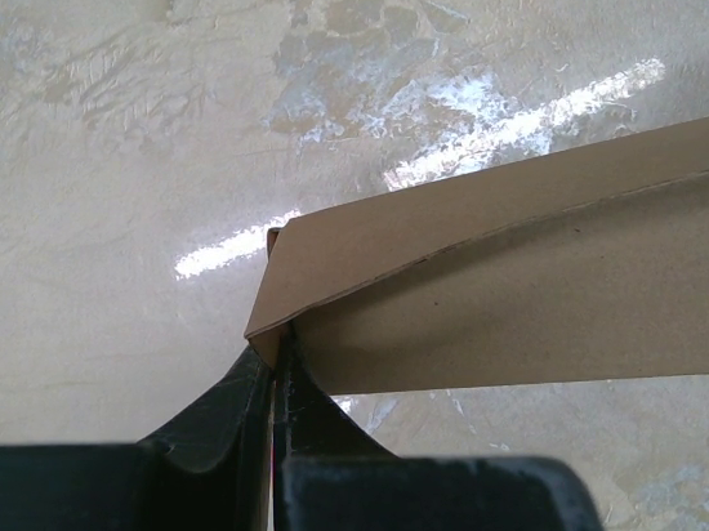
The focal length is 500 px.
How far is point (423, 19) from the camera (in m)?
0.22
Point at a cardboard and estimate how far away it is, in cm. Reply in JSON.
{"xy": [552, 267], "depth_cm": 11.9}
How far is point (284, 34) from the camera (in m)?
0.23
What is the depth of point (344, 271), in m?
0.12
